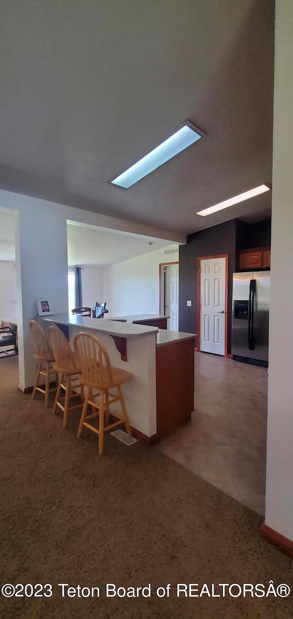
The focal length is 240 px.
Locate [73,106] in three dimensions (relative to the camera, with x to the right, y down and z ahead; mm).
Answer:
(-521, -1440, 1720)

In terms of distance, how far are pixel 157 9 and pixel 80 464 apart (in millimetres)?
2773

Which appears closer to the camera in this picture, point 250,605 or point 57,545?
point 250,605

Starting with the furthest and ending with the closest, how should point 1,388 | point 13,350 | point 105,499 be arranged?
1. point 13,350
2. point 1,388
3. point 105,499

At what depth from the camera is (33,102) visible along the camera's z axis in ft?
5.46

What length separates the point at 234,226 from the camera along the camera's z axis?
183 inches

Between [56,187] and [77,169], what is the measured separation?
448 millimetres

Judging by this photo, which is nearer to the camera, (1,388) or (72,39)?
(72,39)

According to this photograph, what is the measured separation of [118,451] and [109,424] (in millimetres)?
420

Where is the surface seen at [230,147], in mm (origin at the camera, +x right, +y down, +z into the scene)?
(830, -1608, 2410)

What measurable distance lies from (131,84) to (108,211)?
82.2 inches

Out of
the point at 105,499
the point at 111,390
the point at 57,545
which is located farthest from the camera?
the point at 111,390

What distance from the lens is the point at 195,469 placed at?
1.75 m

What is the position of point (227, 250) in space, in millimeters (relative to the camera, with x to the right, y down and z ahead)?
(1584, -1153, 4754)

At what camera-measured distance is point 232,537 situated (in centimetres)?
125

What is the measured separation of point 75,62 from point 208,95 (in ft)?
3.10

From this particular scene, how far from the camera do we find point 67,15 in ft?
4.00

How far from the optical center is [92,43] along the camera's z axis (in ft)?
4.41

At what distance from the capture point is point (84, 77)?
60.0 inches

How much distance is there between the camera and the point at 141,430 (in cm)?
208

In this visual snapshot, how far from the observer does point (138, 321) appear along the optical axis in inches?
138

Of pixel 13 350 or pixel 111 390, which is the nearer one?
pixel 111 390

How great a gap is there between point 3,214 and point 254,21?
321cm
